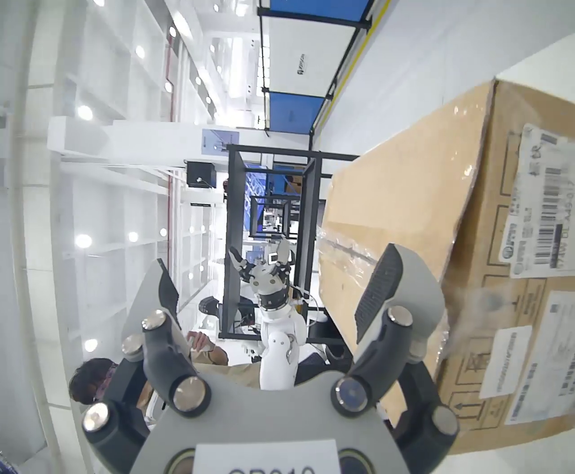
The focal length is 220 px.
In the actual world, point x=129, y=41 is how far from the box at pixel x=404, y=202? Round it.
17 ft

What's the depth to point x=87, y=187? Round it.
11 ft

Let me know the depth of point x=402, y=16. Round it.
5 ft

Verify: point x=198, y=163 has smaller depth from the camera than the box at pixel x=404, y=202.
nope

